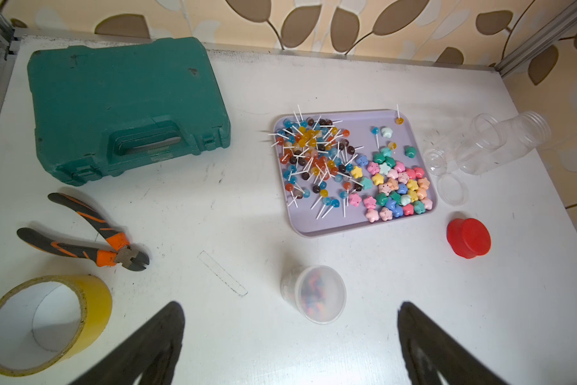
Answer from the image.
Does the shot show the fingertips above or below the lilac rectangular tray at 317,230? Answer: below
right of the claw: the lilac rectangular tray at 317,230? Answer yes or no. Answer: yes
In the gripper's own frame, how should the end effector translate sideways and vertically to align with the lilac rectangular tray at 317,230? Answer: right 1.7 inches; down 5.3 inches
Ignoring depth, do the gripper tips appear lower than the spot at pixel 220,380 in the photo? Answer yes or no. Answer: no
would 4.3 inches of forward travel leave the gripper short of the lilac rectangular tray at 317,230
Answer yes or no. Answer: yes
